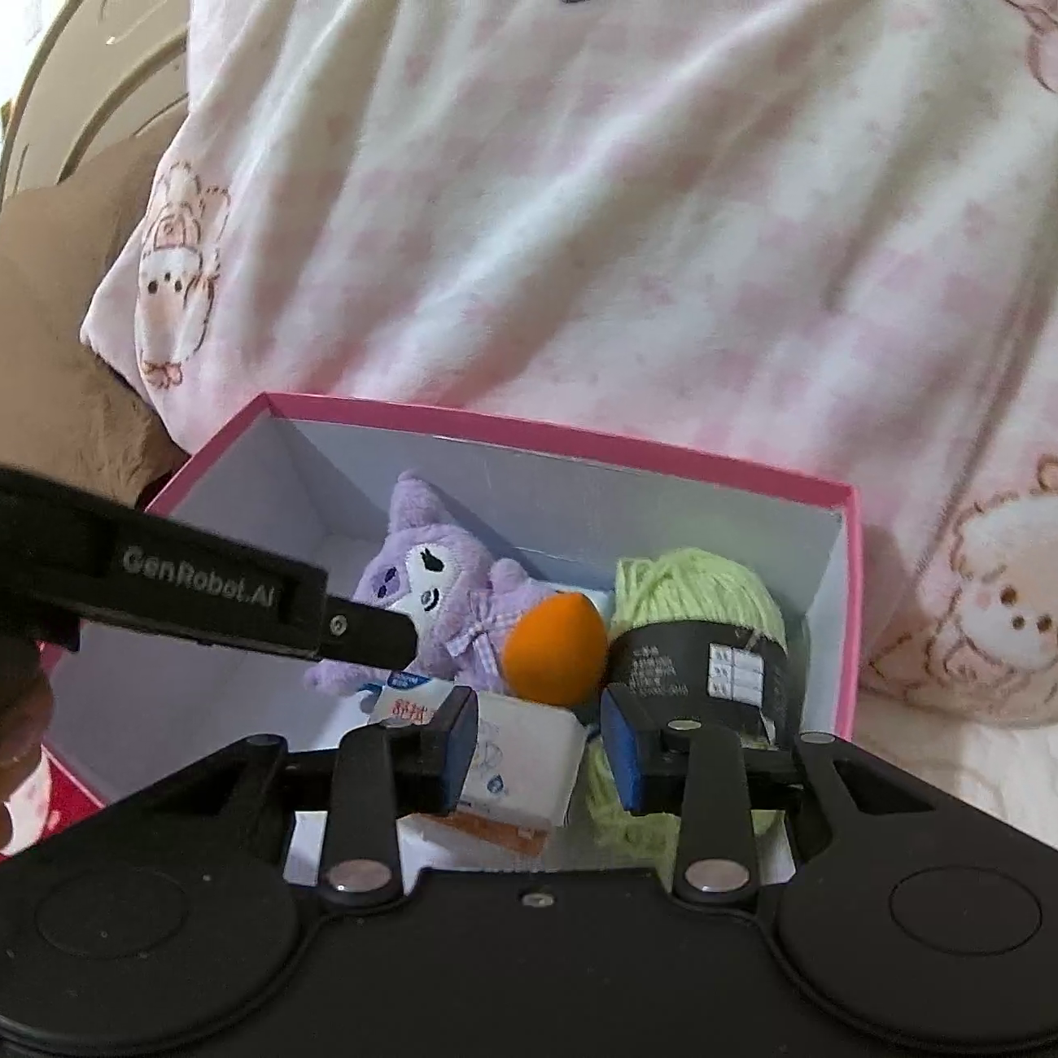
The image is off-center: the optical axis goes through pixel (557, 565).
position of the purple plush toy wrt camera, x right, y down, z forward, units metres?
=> (-0.046, 0.003, 0.258)
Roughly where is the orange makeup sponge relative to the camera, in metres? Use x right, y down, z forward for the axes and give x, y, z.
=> (0.006, 0.031, 0.213)
